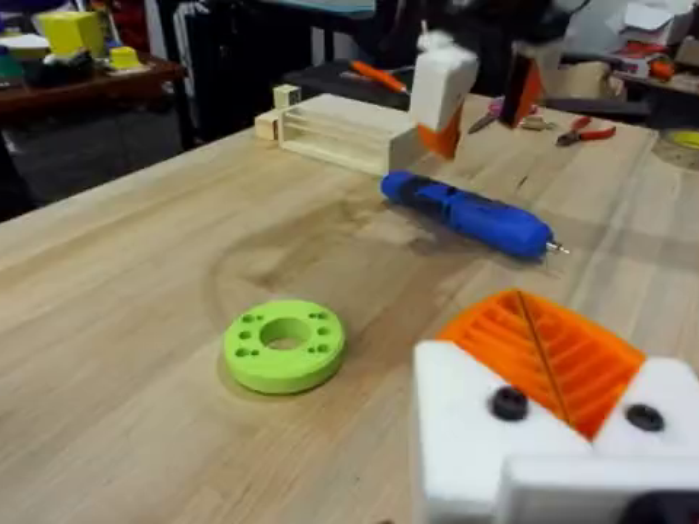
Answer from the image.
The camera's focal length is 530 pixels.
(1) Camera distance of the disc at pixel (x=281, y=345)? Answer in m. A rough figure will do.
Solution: Approx. 0.41 m.
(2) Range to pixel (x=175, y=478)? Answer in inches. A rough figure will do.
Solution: Approx. 13 in.
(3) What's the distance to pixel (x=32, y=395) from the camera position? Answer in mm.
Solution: Approx. 379 mm.
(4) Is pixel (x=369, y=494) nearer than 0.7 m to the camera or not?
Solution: Yes.
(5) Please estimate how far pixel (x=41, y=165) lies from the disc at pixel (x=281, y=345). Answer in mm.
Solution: Approx. 2925 mm.
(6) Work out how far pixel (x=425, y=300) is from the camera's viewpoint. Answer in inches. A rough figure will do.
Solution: Approx. 18 in.
